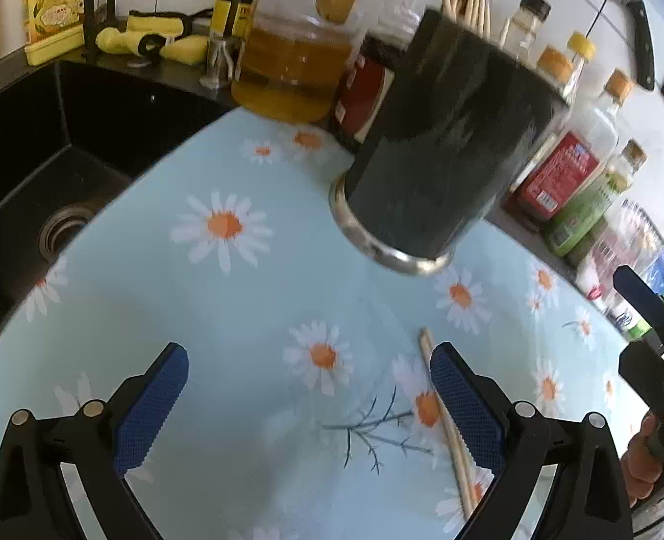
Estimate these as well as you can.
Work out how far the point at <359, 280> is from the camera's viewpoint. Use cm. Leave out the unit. 20.2
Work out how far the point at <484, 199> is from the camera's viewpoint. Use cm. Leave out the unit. 16.8
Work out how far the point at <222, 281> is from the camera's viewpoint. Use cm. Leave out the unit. 16.6
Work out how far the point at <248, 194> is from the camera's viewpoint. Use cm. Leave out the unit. 20.9
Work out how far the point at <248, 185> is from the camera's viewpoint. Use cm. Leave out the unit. 21.4
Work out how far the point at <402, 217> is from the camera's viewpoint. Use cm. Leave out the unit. 19.0
